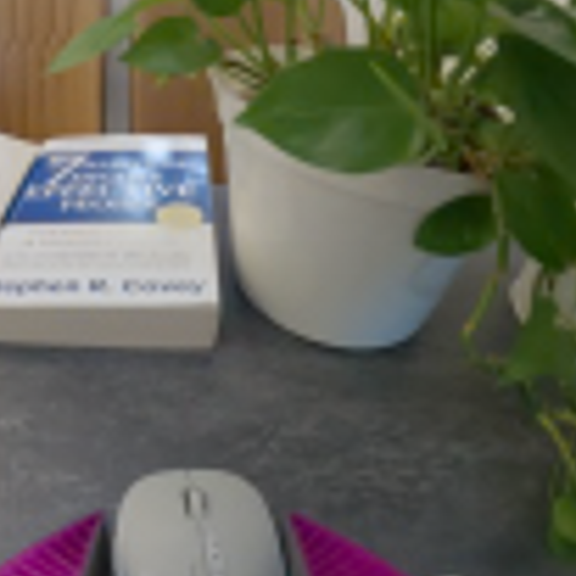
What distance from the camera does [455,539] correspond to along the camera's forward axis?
0.202 meters

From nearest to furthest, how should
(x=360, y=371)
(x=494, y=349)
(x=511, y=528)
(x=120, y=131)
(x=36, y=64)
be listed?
1. (x=511, y=528)
2. (x=360, y=371)
3. (x=494, y=349)
4. (x=36, y=64)
5. (x=120, y=131)

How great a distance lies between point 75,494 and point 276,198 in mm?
161

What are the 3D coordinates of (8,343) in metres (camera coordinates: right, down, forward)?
(-0.152, 0.029, 0.236)

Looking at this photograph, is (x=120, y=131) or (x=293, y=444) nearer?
(x=293, y=444)

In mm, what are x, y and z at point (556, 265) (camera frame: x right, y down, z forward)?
(103, -10, 164)

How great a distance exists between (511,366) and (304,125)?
13.3 cm

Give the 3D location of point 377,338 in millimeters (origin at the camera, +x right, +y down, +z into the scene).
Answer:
(51, 27, 274)

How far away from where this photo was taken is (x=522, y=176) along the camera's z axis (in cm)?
15.8

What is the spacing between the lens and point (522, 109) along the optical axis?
121mm

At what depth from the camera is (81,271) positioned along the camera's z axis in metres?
0.247

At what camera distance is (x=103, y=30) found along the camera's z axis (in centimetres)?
18.7

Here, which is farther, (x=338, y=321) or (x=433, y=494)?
(x=338, y=321)

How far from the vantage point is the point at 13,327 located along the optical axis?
0.229 meters

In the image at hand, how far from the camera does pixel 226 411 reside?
23.5cm

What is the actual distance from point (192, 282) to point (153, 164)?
136mm

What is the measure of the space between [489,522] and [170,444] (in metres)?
0.166

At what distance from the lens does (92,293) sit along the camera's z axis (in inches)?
9.23

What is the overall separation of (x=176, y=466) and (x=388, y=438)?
0.108 m

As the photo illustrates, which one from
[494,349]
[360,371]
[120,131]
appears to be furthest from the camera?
[120,131]

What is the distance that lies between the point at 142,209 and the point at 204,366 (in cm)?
11.4

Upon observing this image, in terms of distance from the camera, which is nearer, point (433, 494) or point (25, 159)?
point (433, 494)

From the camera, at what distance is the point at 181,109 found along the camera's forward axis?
80.9cm
